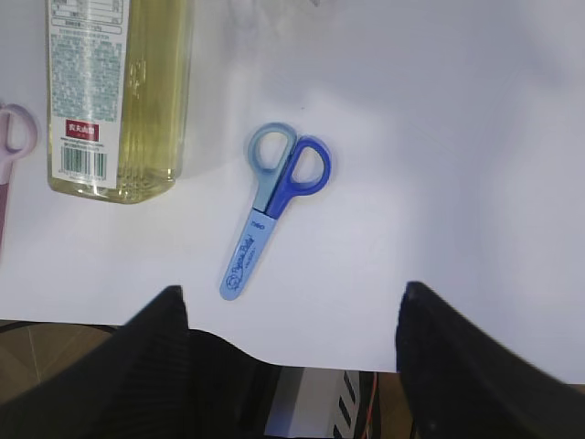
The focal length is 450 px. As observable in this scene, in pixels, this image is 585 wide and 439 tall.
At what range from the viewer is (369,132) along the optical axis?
26.7 centimetres

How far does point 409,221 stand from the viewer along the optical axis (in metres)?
0.28

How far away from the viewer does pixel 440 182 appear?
0.876ft

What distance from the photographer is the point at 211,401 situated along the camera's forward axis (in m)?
0.55

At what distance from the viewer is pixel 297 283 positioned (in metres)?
0.30

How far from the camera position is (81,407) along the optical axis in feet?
0.22

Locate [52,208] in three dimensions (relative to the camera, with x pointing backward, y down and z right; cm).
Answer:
(-31.8, 0.5, -17.0)

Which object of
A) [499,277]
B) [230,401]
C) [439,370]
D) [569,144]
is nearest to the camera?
[439,370]

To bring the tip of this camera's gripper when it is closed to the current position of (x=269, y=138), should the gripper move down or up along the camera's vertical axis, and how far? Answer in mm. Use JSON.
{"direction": "up", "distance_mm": 65}

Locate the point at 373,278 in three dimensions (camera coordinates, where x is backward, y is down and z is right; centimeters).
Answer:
(-28.9, 4.9, 5.1)

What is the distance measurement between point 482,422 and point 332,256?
8.57 inches

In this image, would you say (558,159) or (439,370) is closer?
(439,370)

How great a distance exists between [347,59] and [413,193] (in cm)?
8.8

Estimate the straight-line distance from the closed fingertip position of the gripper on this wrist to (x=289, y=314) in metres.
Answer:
0.19

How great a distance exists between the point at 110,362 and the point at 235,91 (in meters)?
0.22

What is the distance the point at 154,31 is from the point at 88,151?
7.0cm

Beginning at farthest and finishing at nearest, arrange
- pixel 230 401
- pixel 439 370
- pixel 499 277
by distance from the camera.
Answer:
pixel 230 401, pixel 499 277, pixel 439 370

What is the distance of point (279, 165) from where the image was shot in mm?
276

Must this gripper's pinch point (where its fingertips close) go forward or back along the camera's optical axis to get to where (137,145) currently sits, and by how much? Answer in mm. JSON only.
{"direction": "forward", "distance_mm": 119}

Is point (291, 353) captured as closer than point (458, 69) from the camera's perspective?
No

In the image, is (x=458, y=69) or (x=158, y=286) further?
(x=158, y=286)

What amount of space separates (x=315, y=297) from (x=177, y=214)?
0.355 ft

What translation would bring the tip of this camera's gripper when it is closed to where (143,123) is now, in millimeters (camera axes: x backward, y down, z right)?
(-118, -68, -79)

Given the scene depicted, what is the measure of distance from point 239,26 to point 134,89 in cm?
7.6

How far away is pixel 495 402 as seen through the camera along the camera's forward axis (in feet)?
0.22

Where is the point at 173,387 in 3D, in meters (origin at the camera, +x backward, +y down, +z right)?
(-0.105, 0.043, -0.028)

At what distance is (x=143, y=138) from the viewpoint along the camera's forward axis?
243 mm
